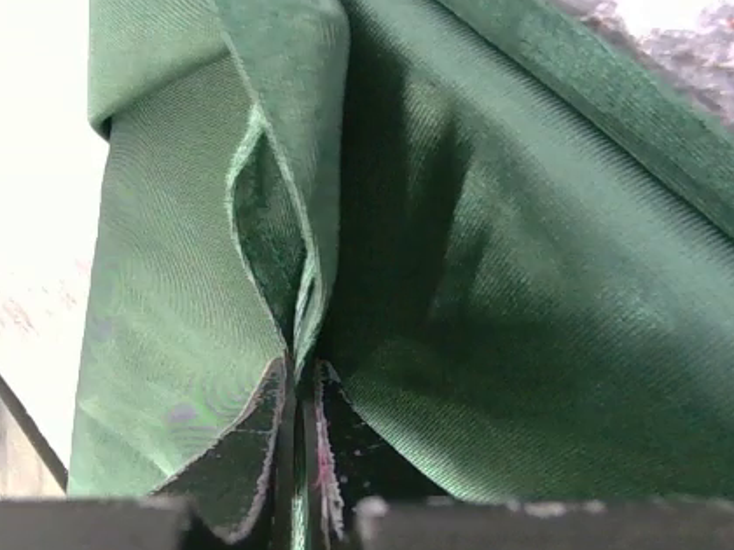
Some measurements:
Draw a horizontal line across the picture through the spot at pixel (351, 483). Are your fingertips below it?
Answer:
No
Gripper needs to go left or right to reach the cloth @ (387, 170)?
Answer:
Right
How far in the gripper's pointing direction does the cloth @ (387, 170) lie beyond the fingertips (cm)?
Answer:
0.8 cm
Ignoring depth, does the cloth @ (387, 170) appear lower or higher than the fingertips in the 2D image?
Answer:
Higher
